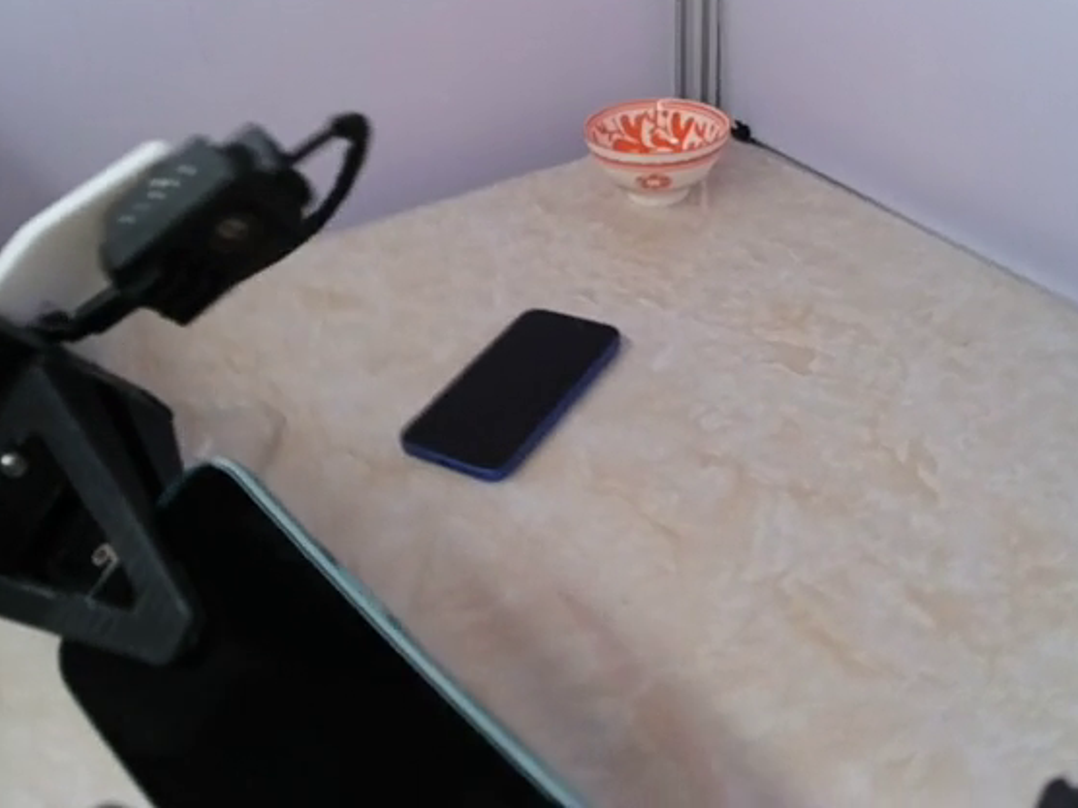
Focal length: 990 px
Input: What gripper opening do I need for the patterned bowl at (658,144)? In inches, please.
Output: 3.9 inches, roughly.
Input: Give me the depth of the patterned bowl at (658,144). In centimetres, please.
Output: I'd estimate 80.2 centimetres.
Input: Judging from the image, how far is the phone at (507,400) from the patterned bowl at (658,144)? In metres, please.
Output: Close to 0.330 metres.
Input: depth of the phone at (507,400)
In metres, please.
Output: Roughly 0.557 metres from the viewpoint.
